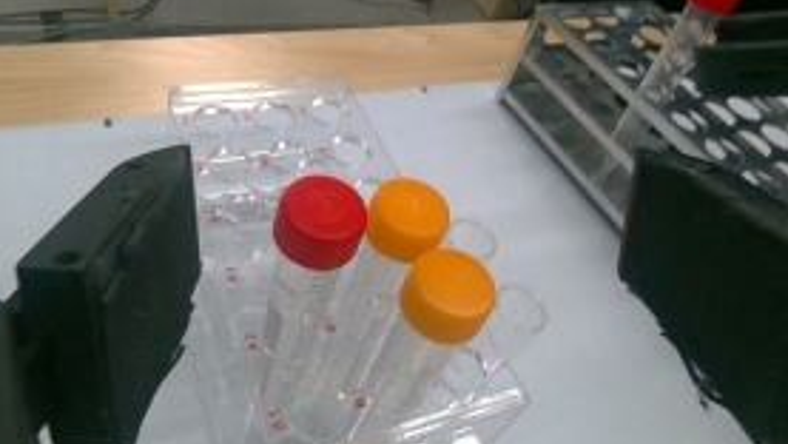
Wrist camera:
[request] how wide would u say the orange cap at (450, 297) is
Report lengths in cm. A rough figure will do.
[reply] Roughly 2 cm
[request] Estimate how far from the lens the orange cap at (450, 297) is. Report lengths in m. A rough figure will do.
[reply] Roughly 0.14 m
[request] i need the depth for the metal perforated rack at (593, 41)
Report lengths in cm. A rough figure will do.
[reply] Roughly 35 cm
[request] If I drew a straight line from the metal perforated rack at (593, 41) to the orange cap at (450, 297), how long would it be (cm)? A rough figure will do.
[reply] Roughly 27 cm
